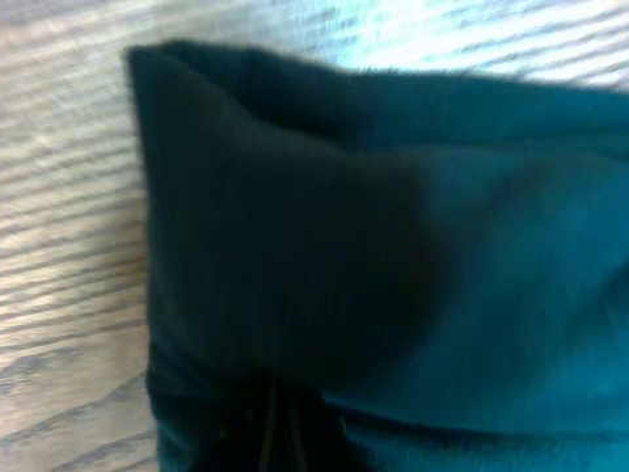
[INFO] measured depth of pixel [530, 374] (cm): 11
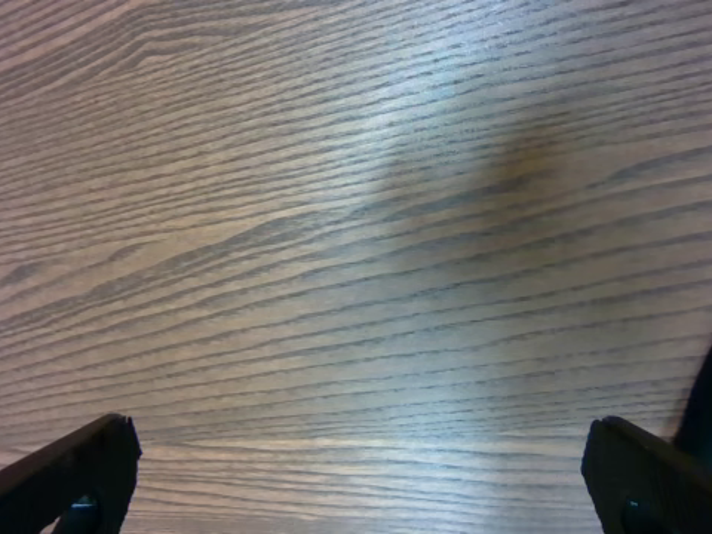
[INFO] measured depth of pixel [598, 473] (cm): 9
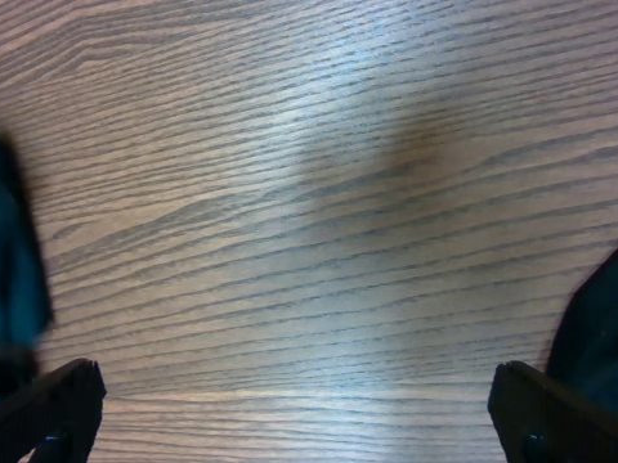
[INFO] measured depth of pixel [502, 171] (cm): 19
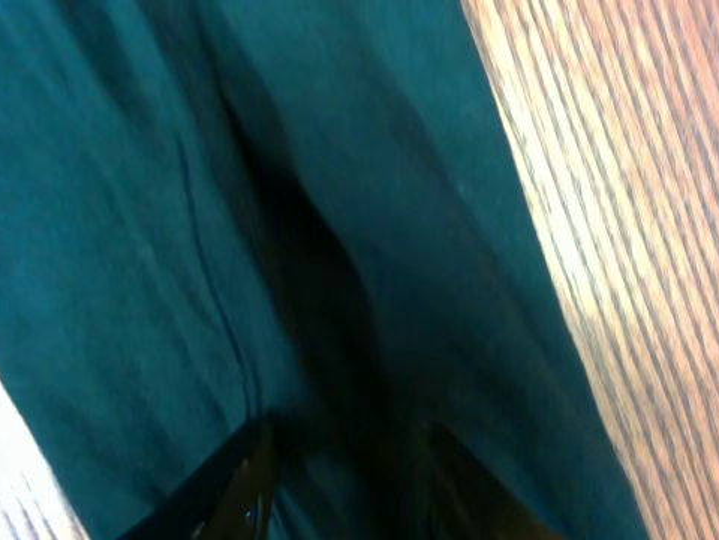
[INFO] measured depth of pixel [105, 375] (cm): 11
